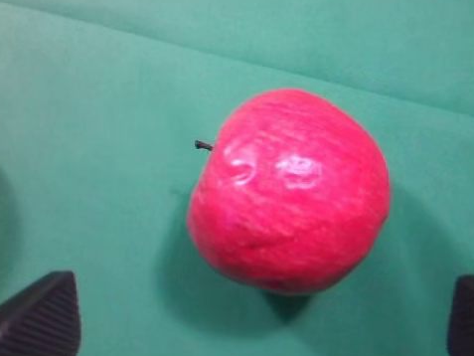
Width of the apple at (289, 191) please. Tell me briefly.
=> About 64 mm, judging by the image.
